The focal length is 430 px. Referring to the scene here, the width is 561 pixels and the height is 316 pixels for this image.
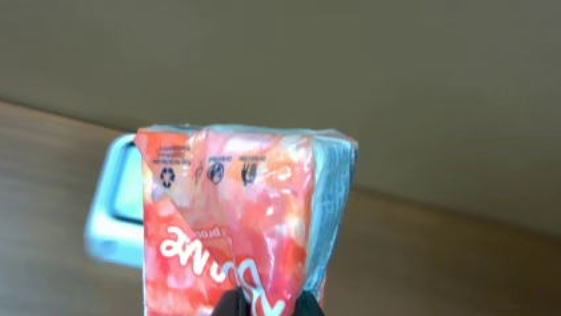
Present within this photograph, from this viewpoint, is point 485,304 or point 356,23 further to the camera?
point 485,304

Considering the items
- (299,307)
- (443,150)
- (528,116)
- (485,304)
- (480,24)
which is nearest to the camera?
(299,307)

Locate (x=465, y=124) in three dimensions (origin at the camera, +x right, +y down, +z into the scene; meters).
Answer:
(0.200, -0.036, 0.470)

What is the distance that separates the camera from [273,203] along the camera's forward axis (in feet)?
0.284

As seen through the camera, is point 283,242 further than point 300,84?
No

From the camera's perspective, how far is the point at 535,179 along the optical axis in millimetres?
532

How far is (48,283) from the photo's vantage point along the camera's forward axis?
1.410 ft

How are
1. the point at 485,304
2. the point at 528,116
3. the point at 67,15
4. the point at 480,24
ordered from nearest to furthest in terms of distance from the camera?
the point at 480,24
the point at 67,15
the point at 528,116
the point at 485,304

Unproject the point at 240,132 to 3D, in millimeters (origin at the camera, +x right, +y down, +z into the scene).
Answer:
(-9, -6, 96)

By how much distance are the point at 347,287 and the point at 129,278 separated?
0.247 metres

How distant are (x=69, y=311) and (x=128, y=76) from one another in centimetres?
25.0

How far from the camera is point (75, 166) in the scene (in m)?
0.501

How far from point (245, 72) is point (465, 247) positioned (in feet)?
1.253

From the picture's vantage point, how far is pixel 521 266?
596 mm

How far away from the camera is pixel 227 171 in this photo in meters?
0.092

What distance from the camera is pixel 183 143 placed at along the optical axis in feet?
0.327

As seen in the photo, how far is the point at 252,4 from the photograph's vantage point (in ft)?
1.239

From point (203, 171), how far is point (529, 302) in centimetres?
61.5

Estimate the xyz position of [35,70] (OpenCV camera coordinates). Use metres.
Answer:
(-0.278, -0.100, 0.479)

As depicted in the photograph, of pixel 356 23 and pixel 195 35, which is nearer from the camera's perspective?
pixel 356 23

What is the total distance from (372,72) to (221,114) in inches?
7.07

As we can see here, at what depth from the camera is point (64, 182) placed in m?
0.488

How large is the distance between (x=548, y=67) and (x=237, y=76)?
0.294 m
